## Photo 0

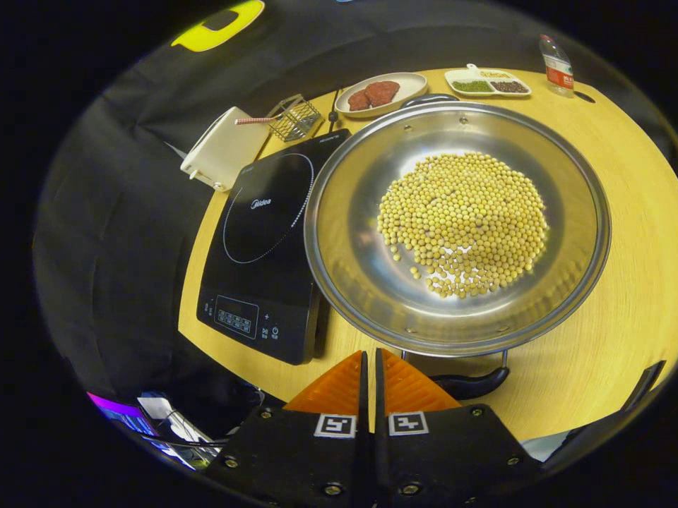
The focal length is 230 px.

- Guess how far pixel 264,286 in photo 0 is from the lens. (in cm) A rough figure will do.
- 28 cm.
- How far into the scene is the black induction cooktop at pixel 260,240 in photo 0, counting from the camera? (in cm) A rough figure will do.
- 31 cm.
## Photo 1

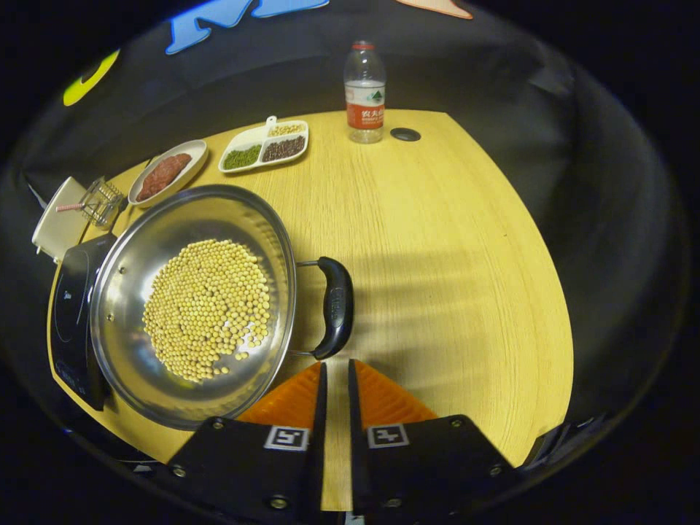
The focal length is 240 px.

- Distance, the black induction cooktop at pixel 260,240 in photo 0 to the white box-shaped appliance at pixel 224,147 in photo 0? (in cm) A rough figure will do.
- 32 cm.
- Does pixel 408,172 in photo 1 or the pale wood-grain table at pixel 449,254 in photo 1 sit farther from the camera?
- Pixel 408,172 in photo 1.
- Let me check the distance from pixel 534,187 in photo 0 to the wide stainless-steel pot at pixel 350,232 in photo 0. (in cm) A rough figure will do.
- 21 cm.
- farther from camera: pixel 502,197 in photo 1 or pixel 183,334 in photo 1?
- Pixel 502,197 in photo 1.
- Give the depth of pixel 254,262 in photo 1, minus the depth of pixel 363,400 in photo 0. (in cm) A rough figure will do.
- 15 cm.
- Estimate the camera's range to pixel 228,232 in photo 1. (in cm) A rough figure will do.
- 24 cm.
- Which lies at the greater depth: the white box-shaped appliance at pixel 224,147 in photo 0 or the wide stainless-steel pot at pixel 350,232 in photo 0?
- The white box-shaped appliance.
